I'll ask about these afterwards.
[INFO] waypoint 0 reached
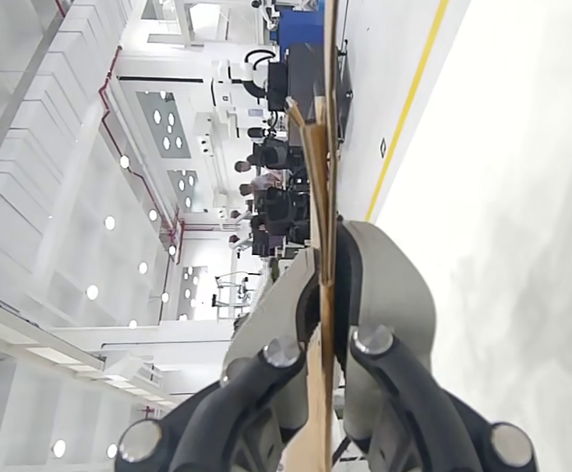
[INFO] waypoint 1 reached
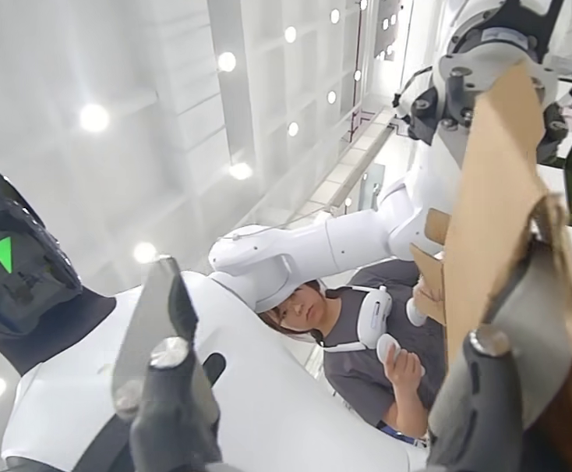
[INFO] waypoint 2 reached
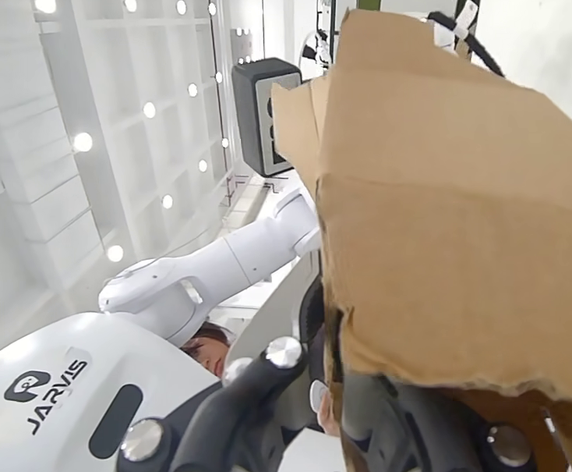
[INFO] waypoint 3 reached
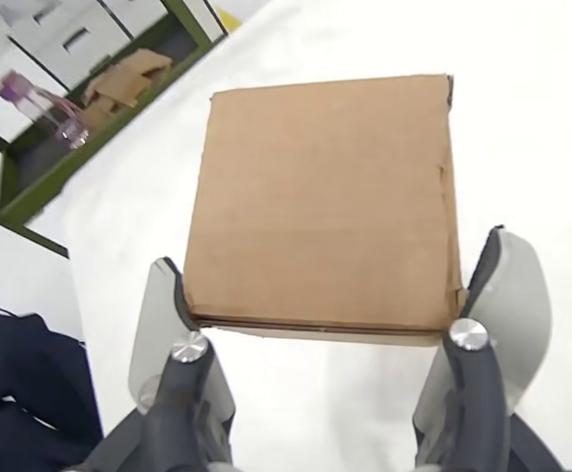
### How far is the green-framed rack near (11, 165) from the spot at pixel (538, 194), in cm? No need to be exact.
126 cm.

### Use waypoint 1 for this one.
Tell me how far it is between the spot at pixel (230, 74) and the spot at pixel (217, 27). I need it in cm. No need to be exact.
61 cm.

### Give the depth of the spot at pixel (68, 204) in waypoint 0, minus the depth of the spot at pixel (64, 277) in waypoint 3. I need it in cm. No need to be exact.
377 cm.

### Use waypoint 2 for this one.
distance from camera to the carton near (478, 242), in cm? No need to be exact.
8 cm.

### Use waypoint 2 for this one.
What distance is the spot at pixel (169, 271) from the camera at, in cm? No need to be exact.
56 cm.

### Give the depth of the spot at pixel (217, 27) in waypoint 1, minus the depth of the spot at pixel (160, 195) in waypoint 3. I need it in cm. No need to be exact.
484 cm.

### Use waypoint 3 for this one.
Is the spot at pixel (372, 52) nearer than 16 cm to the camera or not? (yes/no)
No.

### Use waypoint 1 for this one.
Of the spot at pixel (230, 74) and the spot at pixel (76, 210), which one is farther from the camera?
The spot at pixel (230, 74).

